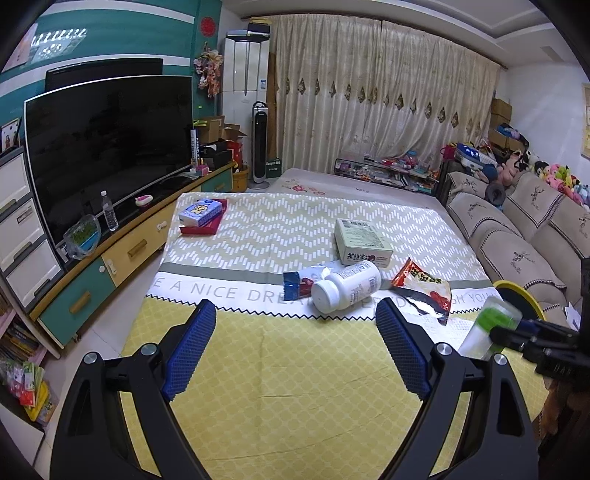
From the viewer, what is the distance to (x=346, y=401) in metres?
0.175

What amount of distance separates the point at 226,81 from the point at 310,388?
103.84 inches

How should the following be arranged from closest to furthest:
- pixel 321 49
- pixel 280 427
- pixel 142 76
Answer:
pixel 280 427 < pixel 142 76 < pixel 321 49

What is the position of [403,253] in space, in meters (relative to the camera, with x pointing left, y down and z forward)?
(-0.200, 0.019, 0.375)

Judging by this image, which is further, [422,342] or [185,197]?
[185,197]

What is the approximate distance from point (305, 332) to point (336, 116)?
281.6 cm

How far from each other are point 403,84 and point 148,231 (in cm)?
297.9

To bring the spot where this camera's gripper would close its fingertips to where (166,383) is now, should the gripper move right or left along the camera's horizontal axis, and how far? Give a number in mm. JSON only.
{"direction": "left", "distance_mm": 42}

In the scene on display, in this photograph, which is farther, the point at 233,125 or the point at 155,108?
the point at 233,125

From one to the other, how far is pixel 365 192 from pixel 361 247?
1960mm

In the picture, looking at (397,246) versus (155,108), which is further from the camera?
(155,108)

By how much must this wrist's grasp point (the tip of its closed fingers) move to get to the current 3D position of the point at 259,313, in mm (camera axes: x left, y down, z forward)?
(40, 49, 131)

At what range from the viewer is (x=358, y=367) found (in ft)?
0.677

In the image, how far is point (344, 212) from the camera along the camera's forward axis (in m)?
0.468

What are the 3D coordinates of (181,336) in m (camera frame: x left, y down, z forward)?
(0.045, 0.038, 0.079)

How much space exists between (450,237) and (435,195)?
91.14 inches

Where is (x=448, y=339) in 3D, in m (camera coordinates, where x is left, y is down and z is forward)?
(-0.197, 0.122, 0.218)

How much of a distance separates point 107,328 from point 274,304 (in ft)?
3.970

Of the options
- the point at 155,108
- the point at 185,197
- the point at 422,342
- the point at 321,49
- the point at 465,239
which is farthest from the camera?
the point at 321,49

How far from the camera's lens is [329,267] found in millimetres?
311

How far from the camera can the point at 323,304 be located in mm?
252

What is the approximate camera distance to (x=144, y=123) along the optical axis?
119.2 centimetres

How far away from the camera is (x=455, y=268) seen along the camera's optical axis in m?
0.350

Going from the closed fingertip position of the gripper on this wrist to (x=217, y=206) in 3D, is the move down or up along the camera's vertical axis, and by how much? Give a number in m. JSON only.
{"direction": "up", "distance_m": 0.107}

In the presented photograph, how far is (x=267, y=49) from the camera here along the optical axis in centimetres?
183.4

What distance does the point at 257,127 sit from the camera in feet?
7.001

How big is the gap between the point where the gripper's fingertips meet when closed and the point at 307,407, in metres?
0.125
